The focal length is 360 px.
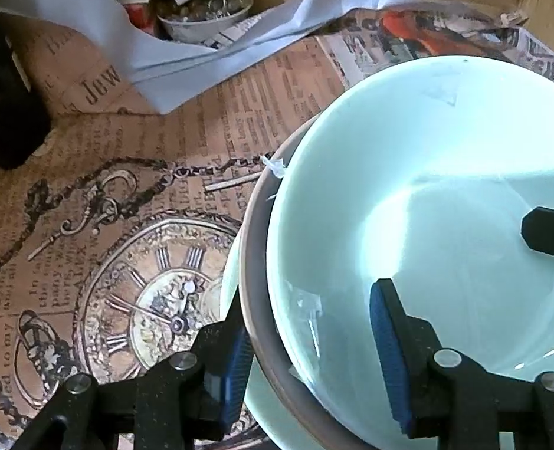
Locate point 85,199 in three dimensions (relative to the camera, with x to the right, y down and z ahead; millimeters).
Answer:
(-134, -15, 227)

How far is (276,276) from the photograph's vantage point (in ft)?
0.32

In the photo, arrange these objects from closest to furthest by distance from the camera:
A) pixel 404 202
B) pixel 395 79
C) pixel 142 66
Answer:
1. pixel 395 79
2. pixel 404 202
3. pixel 142 66

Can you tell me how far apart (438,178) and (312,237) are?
7.1 cm

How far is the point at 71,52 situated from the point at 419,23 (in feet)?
1.42

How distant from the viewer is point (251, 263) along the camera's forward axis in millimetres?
107

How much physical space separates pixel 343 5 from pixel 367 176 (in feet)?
1.21

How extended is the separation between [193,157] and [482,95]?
0.629ft

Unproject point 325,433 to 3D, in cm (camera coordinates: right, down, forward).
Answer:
(1.2, 5.7, 8.6)

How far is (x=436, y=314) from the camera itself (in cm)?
13.2

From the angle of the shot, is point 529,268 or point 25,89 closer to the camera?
point 529,268

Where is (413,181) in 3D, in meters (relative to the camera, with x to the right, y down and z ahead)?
(0.059, -0.018, 0.148)

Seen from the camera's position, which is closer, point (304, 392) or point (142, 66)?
point (304, 392)

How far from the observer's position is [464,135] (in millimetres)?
138

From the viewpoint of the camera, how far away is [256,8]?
1.285 feet

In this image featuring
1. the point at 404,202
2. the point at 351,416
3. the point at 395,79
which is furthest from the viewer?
the point at 404,202

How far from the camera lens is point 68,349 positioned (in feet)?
0.54

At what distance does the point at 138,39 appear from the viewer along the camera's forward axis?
11.79 inches

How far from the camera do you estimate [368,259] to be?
14.0cm

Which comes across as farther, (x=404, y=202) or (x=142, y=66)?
(x=142, y=66)

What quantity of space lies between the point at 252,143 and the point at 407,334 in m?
0.20

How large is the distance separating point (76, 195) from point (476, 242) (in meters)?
0.25

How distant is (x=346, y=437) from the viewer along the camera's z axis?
0.09 metres
